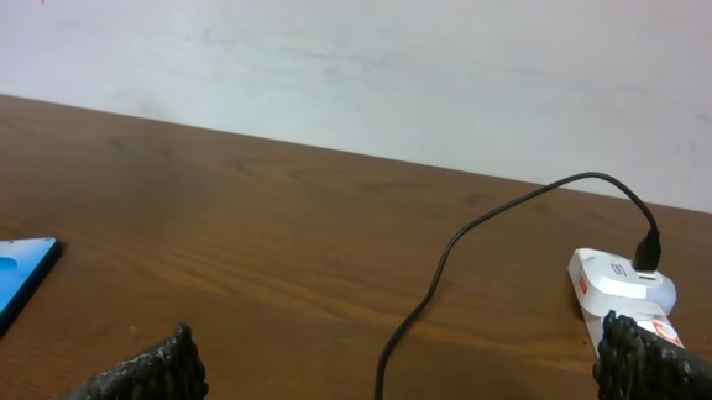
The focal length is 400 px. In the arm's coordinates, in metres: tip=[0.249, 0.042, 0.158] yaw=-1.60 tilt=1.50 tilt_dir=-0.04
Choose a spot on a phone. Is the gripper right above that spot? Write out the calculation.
Phone: pixel (29, 254)
Going straight down, the gripper lands: below the image
Offset right in the image ~ -0.307 m
Offset up in the image ~ 0.222 m
Image right, in the arm's axes = (cos(yaw), sin(yaw)) = (cos(-1.60), sin(-1.60)) = (-0.029, -1.000)
Image up, in the arm's axes = (-sin(yaw), cos(yaw)) = (1.000, -0.029)
Move = offset right * image right + offset up * image up = -0.307 * (-0.029, -1.000) + 0.222 * (1.000, -0.029) = (0.231, 0.301) m
Target = tip + move = (0.249, 0.042) + (0.231, 0.301) = (0.480, 0.343) m
Length of the move = sqrt(0.231**2 + 0.301**2) = 0.379 m
Lined up (within 0.02 m)? 0.379 >= 0.02, so no
